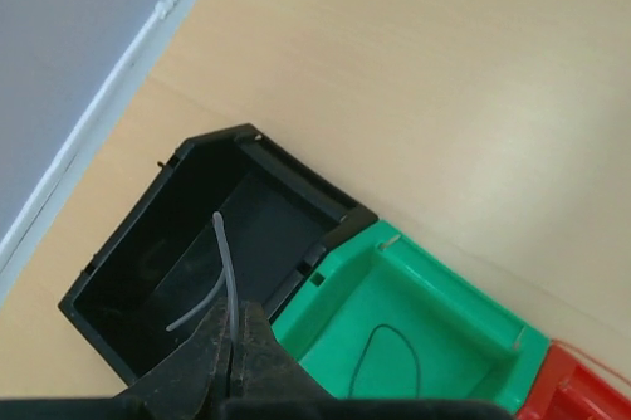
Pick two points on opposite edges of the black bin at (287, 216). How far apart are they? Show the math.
True size ≈ 18.1 cm
Opposite edges: (101, 355), (299, 162)
Size in the image = √((299 − 101)² + (355 − 162)²) = 277 px
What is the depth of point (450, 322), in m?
0.304
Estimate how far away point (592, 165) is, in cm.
31.2
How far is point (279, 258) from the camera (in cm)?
36.1
